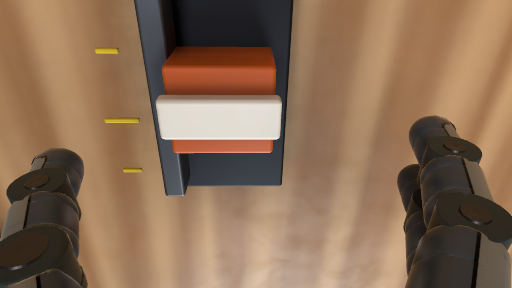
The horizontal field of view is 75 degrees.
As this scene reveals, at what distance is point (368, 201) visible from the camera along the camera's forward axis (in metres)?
0.26

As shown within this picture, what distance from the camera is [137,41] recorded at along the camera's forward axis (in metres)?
0.20

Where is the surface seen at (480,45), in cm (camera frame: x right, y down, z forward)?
(13.5, -5.9, 20.1)

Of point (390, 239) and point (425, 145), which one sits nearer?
point (425, 145)

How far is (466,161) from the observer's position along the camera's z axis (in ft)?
0.28

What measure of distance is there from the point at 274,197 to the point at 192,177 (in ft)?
0.24

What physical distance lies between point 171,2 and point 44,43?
9.1 cm

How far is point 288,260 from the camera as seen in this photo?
0.970ft

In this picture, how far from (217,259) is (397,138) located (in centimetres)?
18.0

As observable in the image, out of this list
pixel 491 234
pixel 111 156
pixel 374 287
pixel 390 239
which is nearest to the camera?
pixel 491 234

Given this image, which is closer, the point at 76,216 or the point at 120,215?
the point at 76,216

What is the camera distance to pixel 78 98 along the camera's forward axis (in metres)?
0.21

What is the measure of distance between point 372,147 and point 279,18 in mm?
119

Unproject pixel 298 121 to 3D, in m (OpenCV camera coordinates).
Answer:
(0.029, -0.015, 0.225)

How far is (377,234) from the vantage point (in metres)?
0.28

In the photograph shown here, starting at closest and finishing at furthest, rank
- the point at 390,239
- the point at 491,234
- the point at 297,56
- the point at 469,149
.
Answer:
1. the point at 491,234
2. the point at 469,149
3. the point at 297,56
4. the point at 390,239

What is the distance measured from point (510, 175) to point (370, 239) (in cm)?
11.5

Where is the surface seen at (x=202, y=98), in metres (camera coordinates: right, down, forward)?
(-0.023, -0.020, 0.145)

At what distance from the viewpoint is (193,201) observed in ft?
0.85

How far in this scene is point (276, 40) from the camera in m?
0.17

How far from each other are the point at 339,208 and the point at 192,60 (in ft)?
0.57

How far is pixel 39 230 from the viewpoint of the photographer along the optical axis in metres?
0.08
